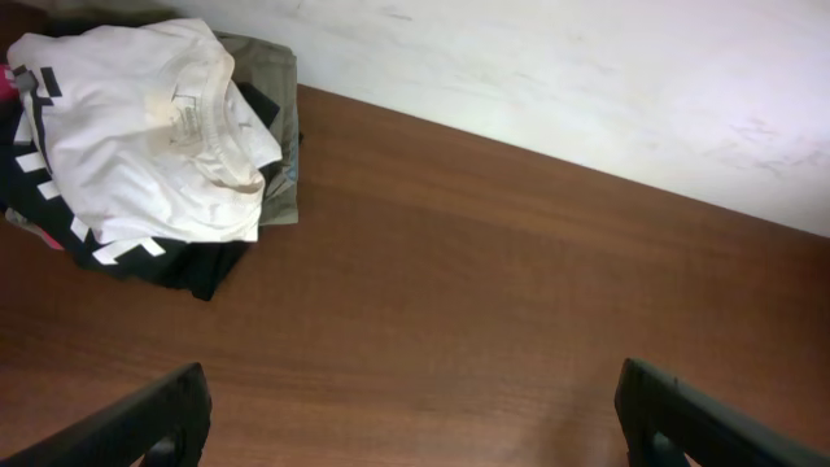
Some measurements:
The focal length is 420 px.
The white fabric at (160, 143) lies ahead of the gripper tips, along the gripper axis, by 33.9 cm.
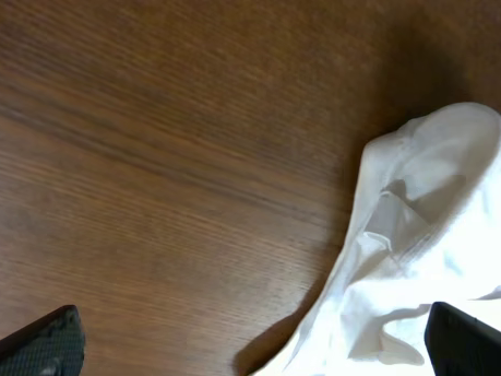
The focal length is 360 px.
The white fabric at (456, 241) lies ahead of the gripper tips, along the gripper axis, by 7.5 cm.
